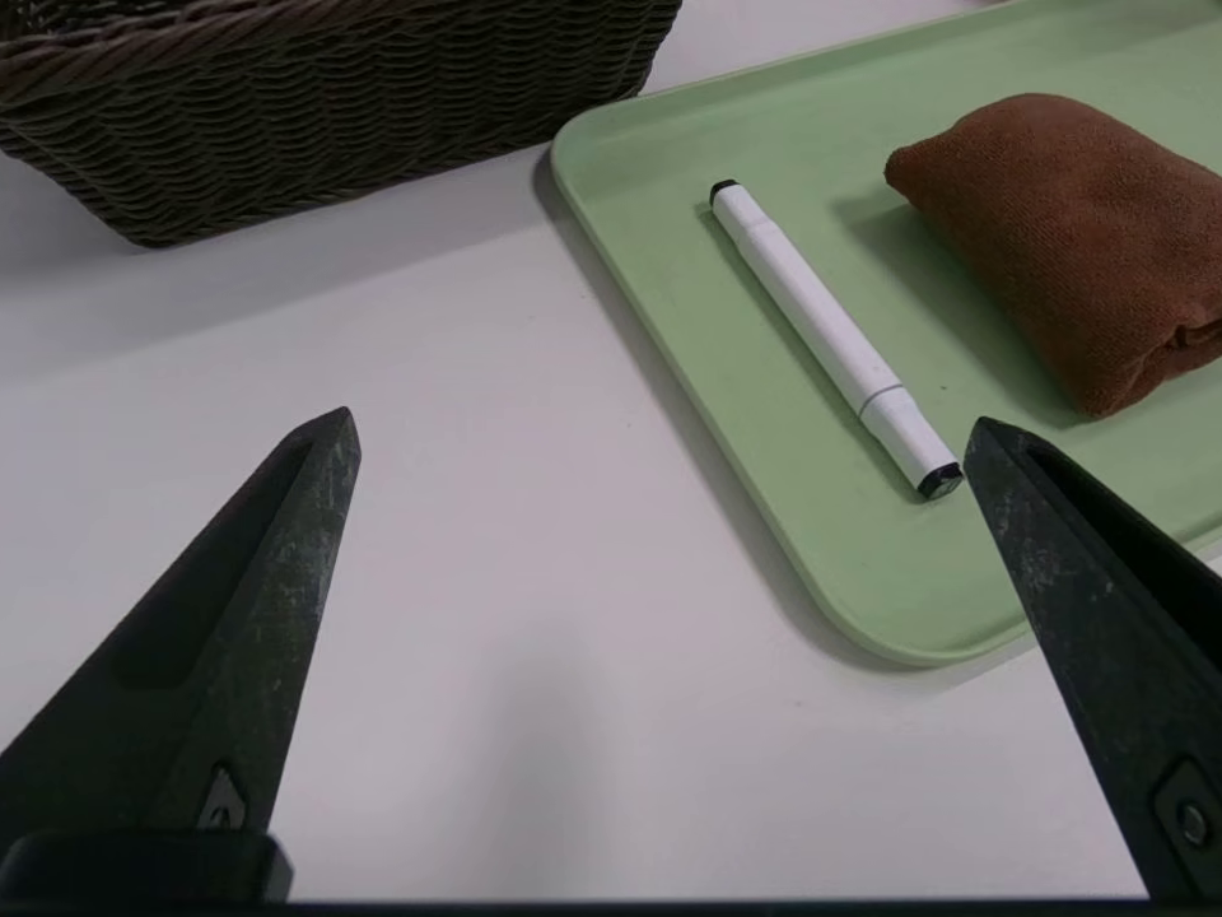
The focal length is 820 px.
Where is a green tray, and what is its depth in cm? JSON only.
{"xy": [1211, 71], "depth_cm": 39.0}
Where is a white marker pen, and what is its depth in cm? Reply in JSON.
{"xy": [866, 380], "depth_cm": 27.0}
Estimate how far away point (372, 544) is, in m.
0.26
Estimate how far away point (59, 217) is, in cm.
33.9
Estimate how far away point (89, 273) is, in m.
0.32
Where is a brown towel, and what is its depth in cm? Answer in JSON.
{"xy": [1137, 263], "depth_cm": 25.5}
